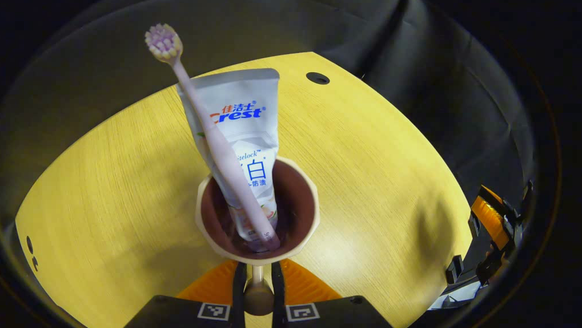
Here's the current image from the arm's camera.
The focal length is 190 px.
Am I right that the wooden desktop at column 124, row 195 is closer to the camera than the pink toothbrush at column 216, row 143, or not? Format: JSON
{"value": false}
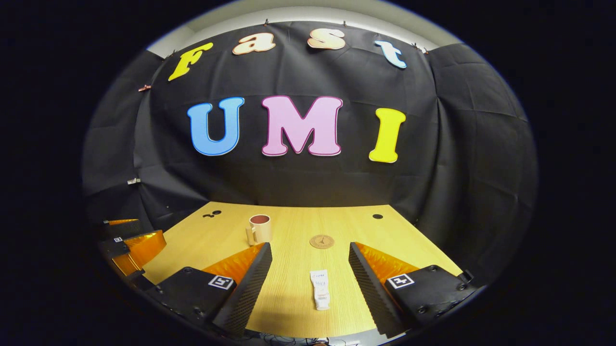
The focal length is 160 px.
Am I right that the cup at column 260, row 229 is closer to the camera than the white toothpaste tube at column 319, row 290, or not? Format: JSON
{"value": false}
